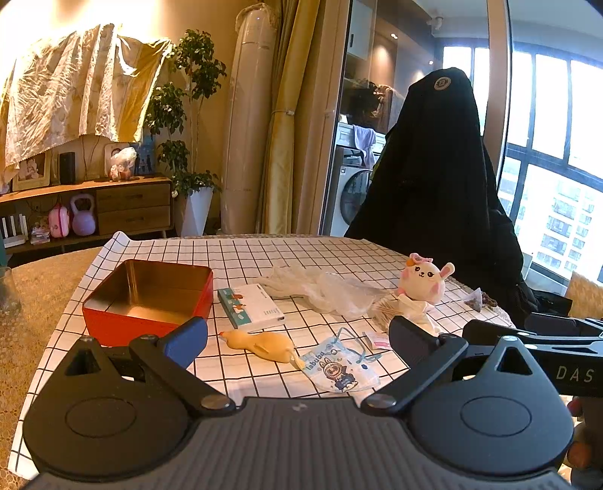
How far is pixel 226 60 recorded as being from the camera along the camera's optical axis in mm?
1625

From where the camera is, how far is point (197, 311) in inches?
14.69

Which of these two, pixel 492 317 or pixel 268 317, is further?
pixel 492 317

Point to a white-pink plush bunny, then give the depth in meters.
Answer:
(421, 279), 0.550 meters

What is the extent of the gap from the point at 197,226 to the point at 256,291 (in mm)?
1559

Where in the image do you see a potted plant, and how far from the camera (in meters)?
(188, 124), 1.732 meters

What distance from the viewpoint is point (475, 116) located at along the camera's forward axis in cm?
76.6

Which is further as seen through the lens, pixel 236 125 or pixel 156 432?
pixel 236 125

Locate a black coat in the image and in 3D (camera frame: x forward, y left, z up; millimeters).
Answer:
(433, 189), at (861, -453, 208)

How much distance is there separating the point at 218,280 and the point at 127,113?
1.663 metres

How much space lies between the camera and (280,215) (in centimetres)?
192.4

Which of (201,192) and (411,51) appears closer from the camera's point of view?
(201,192)

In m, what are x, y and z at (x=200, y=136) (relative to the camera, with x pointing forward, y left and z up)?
(1.835, 0.711, 0.827)

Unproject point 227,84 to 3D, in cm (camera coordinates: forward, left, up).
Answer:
(171.6, 51.3, 118.0)

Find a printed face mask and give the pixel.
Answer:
[337,368]

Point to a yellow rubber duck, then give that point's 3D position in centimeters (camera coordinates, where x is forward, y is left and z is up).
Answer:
(259,342), at (38.3, 5.6, -13.0)

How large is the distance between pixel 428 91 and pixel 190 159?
1597 millimetres

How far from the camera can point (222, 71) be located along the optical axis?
1.571 m

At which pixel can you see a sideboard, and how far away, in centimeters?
(99,207), 140.6 centimeters

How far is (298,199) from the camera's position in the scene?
193.1 cm

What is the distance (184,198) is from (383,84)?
2178 millimetres

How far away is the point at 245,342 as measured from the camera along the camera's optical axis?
0.392 m

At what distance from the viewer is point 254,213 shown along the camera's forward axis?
2.006m
